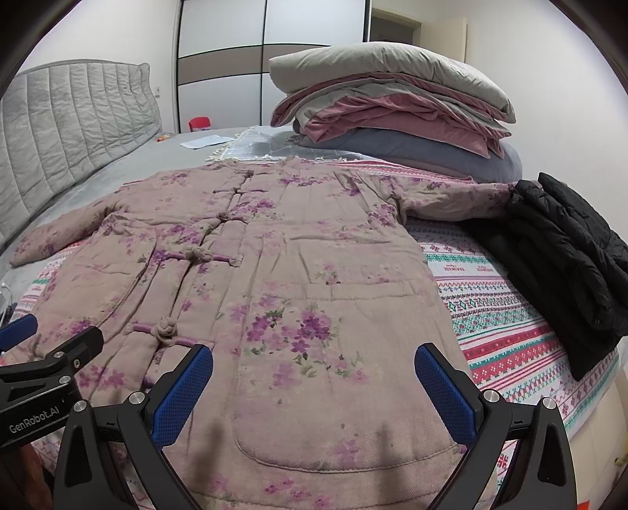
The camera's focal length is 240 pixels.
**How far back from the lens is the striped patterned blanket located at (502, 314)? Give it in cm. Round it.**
27 cm.

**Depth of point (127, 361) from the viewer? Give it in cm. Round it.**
16 cm.

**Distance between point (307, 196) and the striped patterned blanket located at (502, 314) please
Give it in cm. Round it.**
39 cm.

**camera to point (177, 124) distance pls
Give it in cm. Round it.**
171 cm.

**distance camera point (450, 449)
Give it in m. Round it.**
0.12 m.

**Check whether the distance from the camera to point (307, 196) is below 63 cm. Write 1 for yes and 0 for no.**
1

